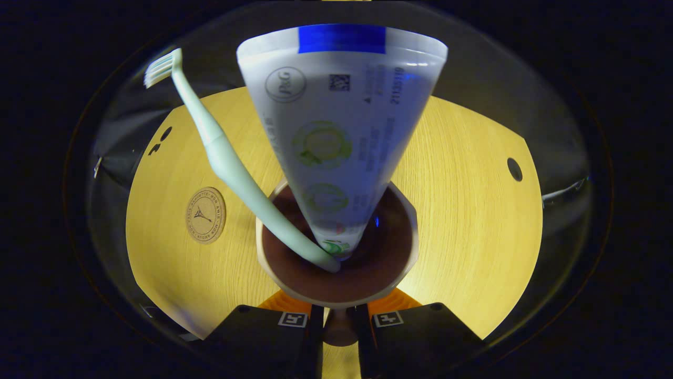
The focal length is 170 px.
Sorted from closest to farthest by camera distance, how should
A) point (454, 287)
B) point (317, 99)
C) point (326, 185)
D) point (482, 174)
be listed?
point (317, 99) → point (326, 185) → point (454, 287) → point (482, 174)

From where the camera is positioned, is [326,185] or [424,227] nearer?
[326,185]

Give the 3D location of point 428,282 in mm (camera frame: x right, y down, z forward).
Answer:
(110, 121, 159)

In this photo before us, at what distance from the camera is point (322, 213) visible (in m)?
0.077

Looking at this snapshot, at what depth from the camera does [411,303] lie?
0.073 m

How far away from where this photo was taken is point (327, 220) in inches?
3.21

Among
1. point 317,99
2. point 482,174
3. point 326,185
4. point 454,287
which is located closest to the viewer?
point 317,99

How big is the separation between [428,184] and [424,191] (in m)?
0.014

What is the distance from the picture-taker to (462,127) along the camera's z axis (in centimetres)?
22.5

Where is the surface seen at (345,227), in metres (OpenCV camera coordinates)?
(0.004, 0.019, 0.085)

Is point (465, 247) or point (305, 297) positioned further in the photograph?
point (465, 247)

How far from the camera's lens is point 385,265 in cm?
9.3

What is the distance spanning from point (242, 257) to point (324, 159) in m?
0.200

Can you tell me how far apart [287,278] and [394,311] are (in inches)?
2.48

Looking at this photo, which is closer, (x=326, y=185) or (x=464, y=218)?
(x=326, y=185)

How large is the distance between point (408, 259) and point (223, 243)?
0.221 m

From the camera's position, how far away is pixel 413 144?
8.43 inches

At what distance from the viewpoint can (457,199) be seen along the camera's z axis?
0.187 meters

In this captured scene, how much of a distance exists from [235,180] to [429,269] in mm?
214

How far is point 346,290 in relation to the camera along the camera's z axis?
0.087 m

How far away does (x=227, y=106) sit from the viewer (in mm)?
263

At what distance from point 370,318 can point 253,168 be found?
229 millimetres

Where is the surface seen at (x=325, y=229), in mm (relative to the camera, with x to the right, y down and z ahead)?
(-6, 21, 89)
